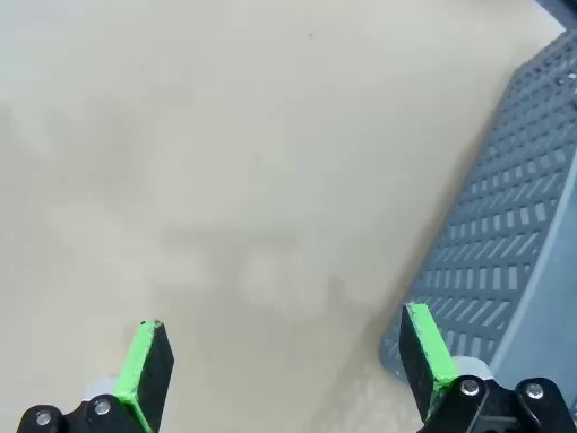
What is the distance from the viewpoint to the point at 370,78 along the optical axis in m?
0.276

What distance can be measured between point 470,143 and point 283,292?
0.574ft

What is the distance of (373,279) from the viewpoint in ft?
0.852

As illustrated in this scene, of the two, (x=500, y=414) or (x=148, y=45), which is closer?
(x=500, y=414)

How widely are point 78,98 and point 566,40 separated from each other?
0.336 m

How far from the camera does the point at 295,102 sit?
0.870 ft

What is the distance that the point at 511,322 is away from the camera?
13.8 centimetres

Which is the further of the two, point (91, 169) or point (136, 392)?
point (91, 169)

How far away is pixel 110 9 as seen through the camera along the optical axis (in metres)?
0.252

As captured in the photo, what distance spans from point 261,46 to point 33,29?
0.174 m

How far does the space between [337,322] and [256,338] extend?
5.2cm

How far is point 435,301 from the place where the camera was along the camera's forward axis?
0.214m

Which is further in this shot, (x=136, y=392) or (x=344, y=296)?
(x=344, y=296)

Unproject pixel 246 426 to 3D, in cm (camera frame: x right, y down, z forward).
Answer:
(-2.8, 13.2, 23.6)

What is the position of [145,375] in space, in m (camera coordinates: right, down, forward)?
(-0.040, 0.044, 0.104)

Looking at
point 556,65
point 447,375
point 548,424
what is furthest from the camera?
point 556,65

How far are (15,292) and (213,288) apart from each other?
133 millimetres

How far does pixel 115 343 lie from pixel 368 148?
0.205 meters

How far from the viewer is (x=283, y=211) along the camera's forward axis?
0.255 meters

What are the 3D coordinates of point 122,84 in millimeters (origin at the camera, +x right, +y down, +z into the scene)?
(-110, -87, 248)

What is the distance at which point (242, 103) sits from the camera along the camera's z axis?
0.851ft

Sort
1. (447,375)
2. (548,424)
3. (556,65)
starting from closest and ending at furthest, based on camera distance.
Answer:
(548,424) → (447,375) → (556,65)

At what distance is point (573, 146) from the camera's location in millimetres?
159
